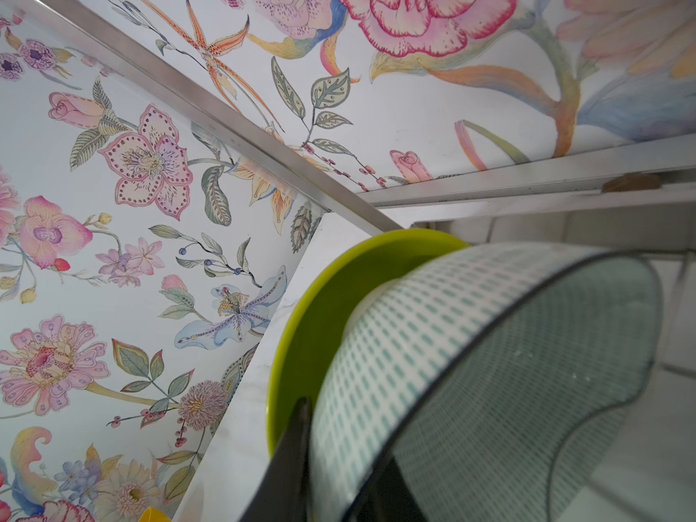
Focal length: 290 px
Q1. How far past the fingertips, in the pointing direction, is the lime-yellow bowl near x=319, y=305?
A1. 1.8 centimeters

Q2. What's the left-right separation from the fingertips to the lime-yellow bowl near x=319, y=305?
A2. 0.2 centimeters left

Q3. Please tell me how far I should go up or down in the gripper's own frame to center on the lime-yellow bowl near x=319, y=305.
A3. 2.6 centimeters up

